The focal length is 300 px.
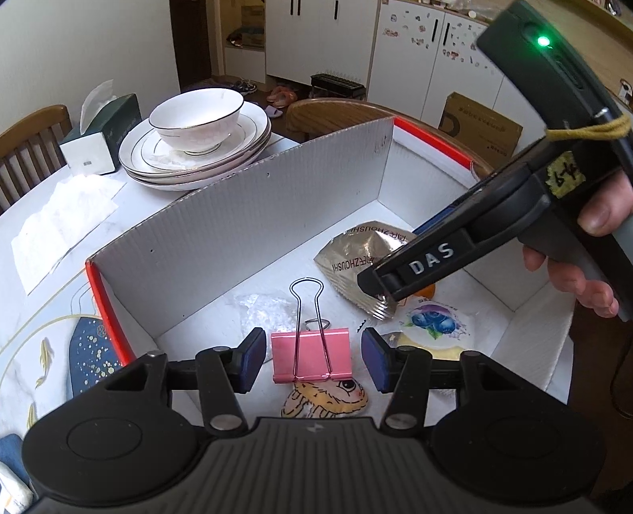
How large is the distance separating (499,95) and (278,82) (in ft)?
5.820

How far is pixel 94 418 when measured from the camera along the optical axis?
1.89 inches

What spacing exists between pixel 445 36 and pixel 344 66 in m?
0.739

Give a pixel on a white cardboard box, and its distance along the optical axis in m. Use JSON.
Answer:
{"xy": [246, 220], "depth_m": 0.213}

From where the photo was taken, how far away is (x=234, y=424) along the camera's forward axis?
0.191 ft

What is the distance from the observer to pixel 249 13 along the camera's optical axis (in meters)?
1.872

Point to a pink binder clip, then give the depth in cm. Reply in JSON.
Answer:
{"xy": [312, 354], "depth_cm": 17.9}

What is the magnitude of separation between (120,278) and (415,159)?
261 millimetres

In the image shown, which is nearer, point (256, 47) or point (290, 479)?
point (290, 479)

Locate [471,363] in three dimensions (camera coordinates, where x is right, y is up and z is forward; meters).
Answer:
(0.050, -0.034, 0.082)

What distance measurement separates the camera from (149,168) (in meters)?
0.310

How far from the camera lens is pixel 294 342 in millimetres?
182

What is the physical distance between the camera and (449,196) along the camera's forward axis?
0.828 feet

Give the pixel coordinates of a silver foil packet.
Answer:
(358, 252)

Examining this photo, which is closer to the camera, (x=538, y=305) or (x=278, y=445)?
(x=278, y=445)

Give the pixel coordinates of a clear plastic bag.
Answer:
[266, 312]

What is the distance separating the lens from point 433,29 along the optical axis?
1.217m

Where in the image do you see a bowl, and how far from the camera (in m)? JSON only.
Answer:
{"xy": [198, 117], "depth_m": 0.325}

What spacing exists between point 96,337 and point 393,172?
0.330 metres

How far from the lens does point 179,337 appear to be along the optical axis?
217 mm

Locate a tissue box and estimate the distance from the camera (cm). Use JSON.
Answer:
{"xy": [106, 133], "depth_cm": 31.5}

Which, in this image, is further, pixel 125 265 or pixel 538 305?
pixel 538 305

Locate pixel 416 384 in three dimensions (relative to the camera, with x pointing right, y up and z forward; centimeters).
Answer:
(2.8, -3.5, 7.4)
